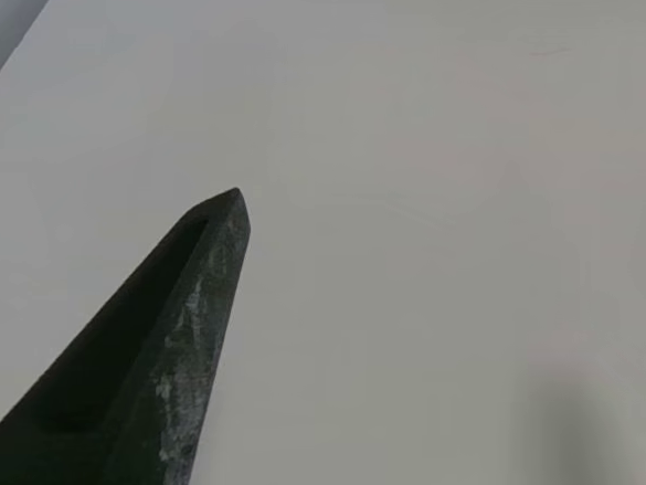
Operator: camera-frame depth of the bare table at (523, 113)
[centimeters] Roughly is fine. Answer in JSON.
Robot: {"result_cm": 27}
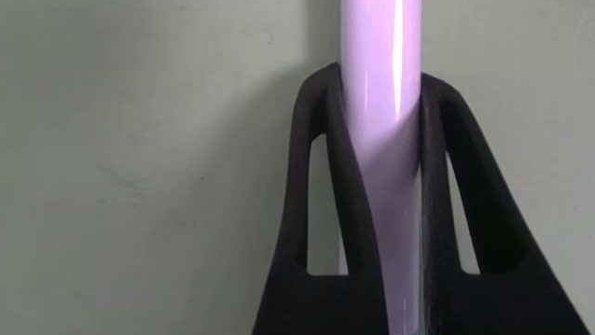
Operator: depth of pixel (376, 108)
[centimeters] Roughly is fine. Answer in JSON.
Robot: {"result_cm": 14}
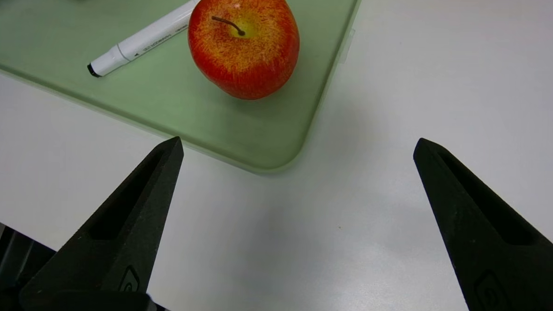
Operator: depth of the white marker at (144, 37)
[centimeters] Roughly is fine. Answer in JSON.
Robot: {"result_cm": 27}
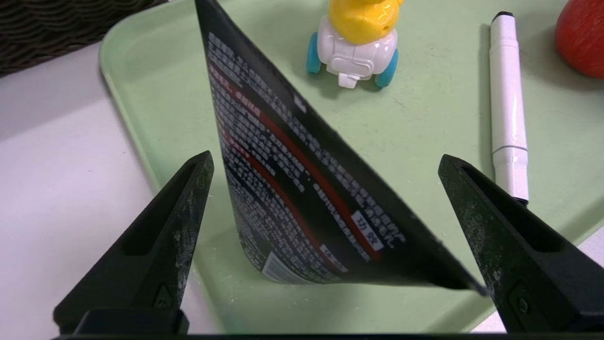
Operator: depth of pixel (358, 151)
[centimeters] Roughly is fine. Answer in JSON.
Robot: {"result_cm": 19}
